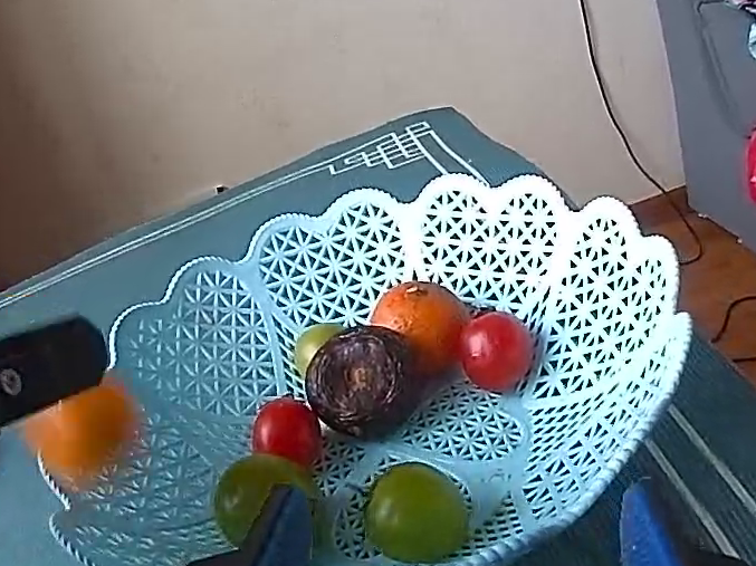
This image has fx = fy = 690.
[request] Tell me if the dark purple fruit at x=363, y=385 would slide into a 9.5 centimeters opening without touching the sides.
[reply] yes
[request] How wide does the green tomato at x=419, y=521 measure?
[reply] roughly 2.9 centimeters
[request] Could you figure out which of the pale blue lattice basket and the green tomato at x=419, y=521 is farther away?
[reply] The pale blue lattice basket is farther.
